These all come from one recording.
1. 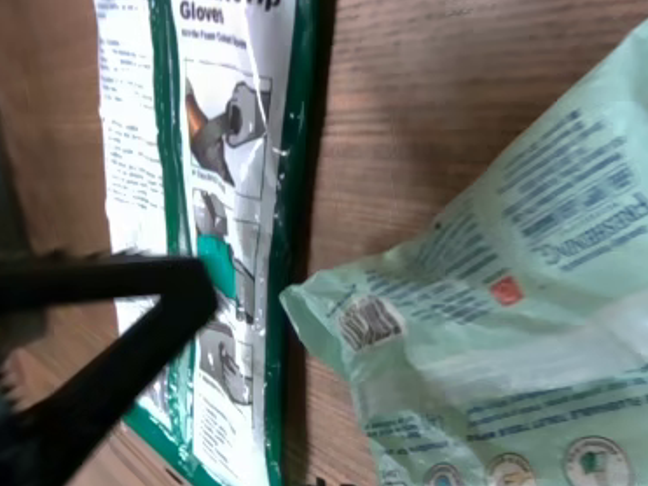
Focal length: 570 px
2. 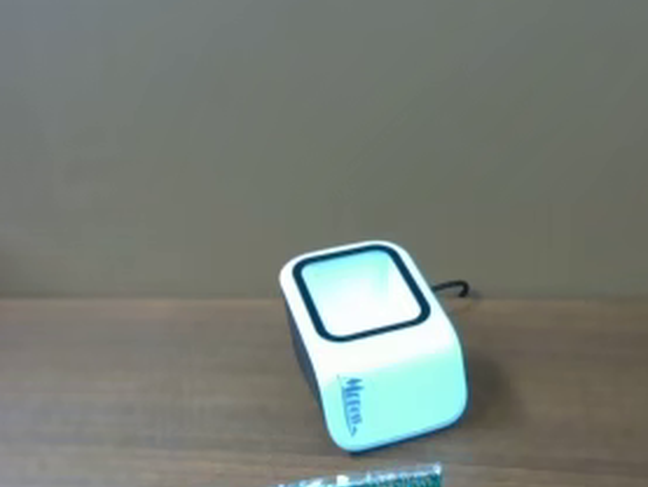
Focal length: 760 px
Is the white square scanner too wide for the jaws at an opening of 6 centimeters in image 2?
Yes.
